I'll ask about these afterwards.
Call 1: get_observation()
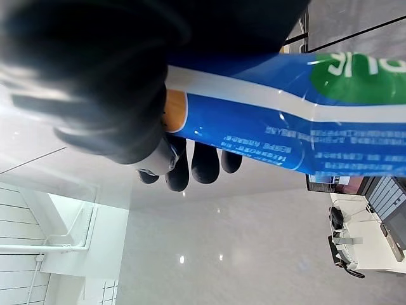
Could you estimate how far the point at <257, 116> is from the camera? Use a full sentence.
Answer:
The point at <257, 116> has a depth from the camera of 7.7 cm.
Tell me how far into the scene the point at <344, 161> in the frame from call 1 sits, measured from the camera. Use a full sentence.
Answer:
The camera's distance to the point at <344, 161> in the frame from call 1 comes out to 7.2 cm.
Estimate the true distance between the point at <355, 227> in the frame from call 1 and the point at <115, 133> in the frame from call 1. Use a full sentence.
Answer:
The direct distance between the point at <355, 227> in the frame from call 1 and the point at <115, 133> in the frame from call 1 works out to 115.5 cm.
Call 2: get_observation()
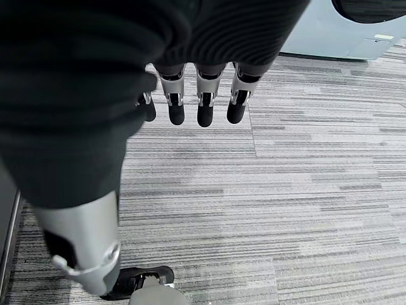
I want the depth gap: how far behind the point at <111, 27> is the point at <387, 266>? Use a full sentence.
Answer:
The front-to-back separation from the point at <111, 27> back to the point at <387, 266> is 53.4 cm.
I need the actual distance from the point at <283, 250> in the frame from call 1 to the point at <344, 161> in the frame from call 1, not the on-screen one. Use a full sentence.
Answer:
The actual distance between the point at <283, 250> in the frame from call 1 and the point at <344, 161> in the frame from call 1 is close to 138.0 cm.
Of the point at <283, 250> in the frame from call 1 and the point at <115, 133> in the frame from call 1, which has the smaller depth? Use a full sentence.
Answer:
Depth-wise, of the point at <283, 250> in the frame from call 1 and the point at <115, 133> in the frame from call 1, the nearer is the point at <115, 133> in the frame from call 1.
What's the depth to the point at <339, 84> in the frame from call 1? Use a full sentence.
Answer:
The estimated depth of the point at <339, 84> in the frame from call 1 from the camera is 6.8 cm.
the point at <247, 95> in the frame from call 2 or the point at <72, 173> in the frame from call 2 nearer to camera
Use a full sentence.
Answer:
Comparing how far the point at <247, 95> in the frame from call 2 and the point at <72, 173> in the frame from call 2 are from the camera, the nearer is the point at <72, 173> in the frame from call 2.
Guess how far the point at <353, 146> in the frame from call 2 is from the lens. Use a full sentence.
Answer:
The depth at the point at <353, 146> in the frame from call 2 is 71.6 cm.
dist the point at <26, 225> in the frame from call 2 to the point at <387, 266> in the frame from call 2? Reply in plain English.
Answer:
Straight-line distance, the point at <26, 225> in the frame from call 2 to the point at <387, 266> in the frame from call 2: 102.9 cm.
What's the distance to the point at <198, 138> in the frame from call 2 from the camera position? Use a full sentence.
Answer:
The depth of the point at <198, 138> in the frame from call 2 is 66.0 cm.
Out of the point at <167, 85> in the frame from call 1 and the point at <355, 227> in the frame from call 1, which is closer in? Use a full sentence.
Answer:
Between the point at <355, 227> in the frame from call 1 and the point at <167, 85> in the frame from call 1, the nearer to the camera turns out to be the point at <167, 85> in the frame from call 1.
